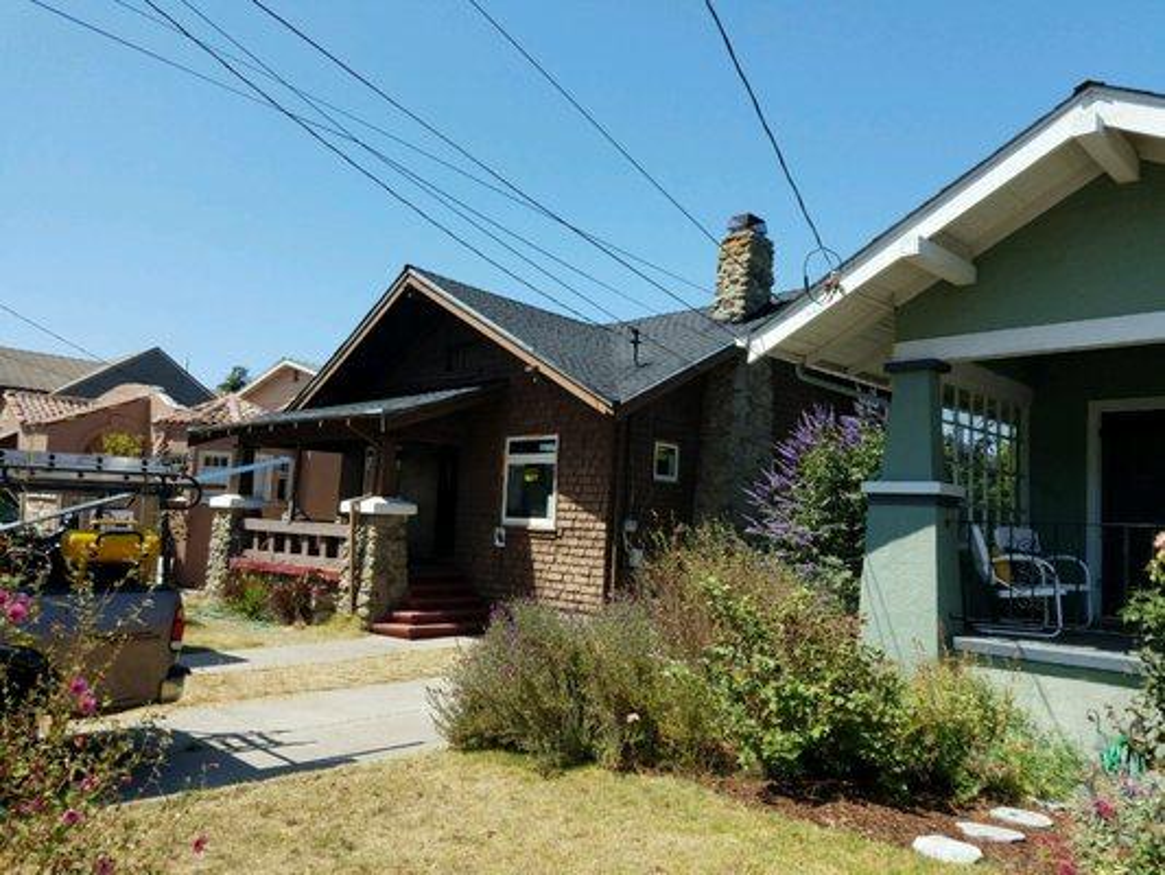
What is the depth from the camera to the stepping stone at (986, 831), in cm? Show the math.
Opposite edges: (956, 826), (1025, 838)
Physical span parallel to the image plane ≈ 39.4 cm
Apparent span = √((1025 − 956)² + (838 − 826)²) = 70 px
Focal length ≈ 870 px
Depth = focal length × physical span ÷ apparent span = 870 × 39.4 ÷ 70 = 489.7 cm
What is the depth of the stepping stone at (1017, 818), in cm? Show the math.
Opposite edges: (988, 811), (1053, 823)
Physical span parallel to the image plane ≈ 38.8 cm
Apparent span = √((1053 − 988)² + (823 − 811)²) = 66 px
Depth = focal length × physical span ÷ apparent span = 870 × 38.8 ÷ 66 = 511.5 cm
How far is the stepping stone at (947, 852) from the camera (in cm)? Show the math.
Opposite edges: (913, 840), (981, 859)
Physical span parallel to the image plane ≈ 36.9 cm
Apparent span = √((981 − 913)² + (859 − 840)²) = 71 px
Depth = focal length × physical span ÷ apparent span = 870 × 36.9 ÷ 71 = 452.2 cm
